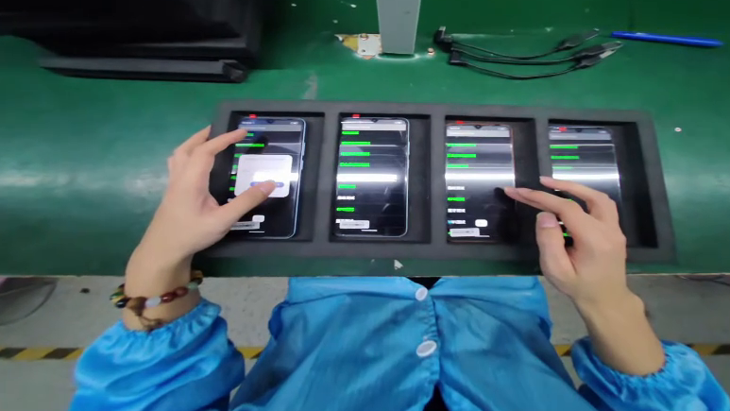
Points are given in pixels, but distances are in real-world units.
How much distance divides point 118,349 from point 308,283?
255 millimetres

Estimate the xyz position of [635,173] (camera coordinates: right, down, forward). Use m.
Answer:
(0.304, -0.046, 0.294)

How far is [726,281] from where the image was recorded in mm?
994

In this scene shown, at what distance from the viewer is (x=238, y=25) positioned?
26.8 centimetres

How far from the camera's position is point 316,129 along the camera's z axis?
332mm

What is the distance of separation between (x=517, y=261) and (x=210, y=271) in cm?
33.1

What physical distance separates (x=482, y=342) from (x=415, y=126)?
0.974 ft

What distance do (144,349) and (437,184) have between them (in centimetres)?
31.5

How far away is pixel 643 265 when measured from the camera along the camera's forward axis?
314mm

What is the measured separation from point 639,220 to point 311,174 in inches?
14.53

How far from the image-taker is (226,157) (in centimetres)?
33.1

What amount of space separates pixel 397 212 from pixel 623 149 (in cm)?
27.6

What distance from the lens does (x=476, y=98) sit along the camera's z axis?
32.2 cm

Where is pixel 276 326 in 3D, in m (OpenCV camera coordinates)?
(-0.133, 0.238, 0.544)

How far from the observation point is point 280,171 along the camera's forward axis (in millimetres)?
331

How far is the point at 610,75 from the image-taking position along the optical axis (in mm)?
301

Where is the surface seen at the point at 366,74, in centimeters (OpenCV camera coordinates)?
(0.0, -21.5, 33.0)

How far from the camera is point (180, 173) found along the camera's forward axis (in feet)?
0.987
